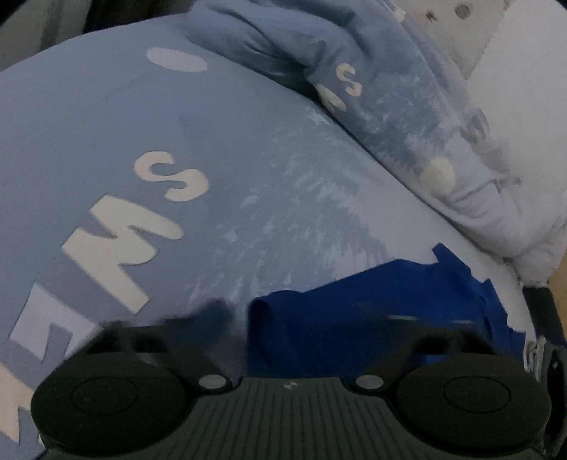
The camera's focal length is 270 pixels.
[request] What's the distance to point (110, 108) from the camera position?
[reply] 14.5 centimetres
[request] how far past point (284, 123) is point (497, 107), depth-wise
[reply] 42.1 centimetres
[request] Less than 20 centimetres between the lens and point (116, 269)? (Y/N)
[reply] Y
